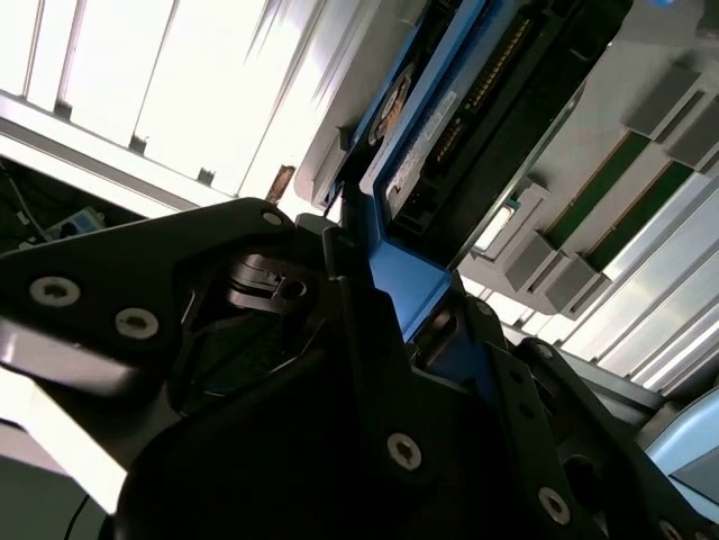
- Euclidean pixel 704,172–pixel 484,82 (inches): 8.1
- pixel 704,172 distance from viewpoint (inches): 9.5
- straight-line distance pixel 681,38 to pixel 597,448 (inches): 9.1
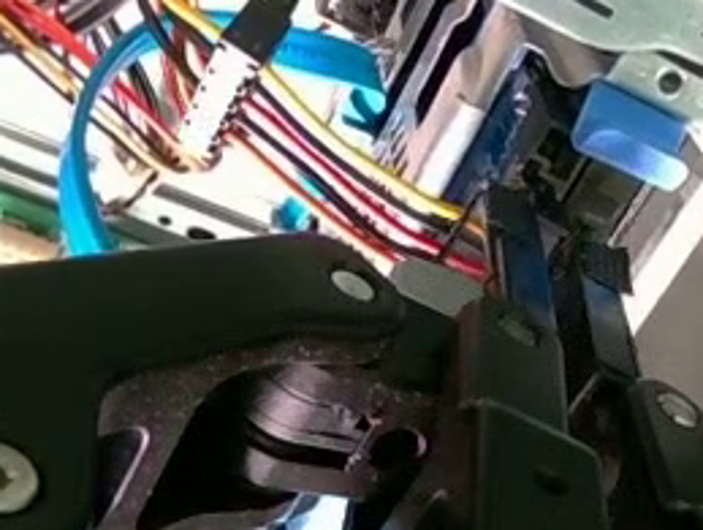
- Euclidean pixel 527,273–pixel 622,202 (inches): 1.5
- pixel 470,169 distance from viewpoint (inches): 6.7
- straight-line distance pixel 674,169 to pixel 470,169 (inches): 1.3
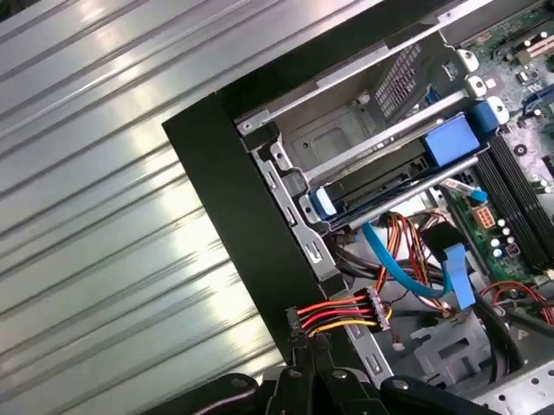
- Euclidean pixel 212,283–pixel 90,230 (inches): 5.6
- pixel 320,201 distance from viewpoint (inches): 7.8
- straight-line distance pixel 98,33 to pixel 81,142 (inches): 4.7
